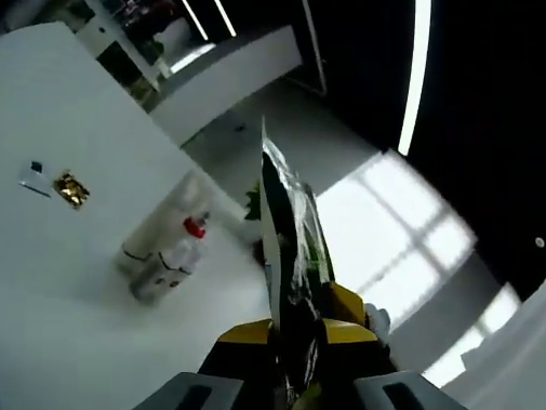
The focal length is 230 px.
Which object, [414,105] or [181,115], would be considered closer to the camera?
[414,105]

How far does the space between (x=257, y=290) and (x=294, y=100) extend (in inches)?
129.23

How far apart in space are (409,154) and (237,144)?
2394 millimetres

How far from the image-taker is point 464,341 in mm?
1438

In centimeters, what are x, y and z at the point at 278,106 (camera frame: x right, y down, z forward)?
(6.5, -155.5, 338.9)

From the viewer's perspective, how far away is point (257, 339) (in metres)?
0.084

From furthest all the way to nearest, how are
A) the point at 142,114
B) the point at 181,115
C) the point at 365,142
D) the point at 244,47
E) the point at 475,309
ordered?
the point at 365,142
the point at 181,115
the point at 244,47
the point at 475,309
the point at 142,114

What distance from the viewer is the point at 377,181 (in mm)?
2544

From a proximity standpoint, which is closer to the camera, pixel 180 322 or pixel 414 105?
pixel 180 322

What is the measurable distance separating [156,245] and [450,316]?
8.614 feet

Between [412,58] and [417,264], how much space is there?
6.695ft

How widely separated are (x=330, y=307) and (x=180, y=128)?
2997mm

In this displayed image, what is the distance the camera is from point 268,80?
9.048 feet

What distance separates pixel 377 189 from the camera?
250.6 cm

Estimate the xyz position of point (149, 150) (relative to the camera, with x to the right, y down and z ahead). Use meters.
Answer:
(-0.438, -0.197, 0.715)

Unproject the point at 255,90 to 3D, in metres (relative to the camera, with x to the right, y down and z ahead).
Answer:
(-0.251, -1.533, 2.790)

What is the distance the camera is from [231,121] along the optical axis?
3449mm

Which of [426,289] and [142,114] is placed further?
[426,289]

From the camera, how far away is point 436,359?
1.478 metres

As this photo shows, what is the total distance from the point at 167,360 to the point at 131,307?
85 millimetres

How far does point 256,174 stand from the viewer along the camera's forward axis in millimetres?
2965

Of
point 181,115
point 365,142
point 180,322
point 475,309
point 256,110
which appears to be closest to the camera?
point 180,322

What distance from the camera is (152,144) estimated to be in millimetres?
791
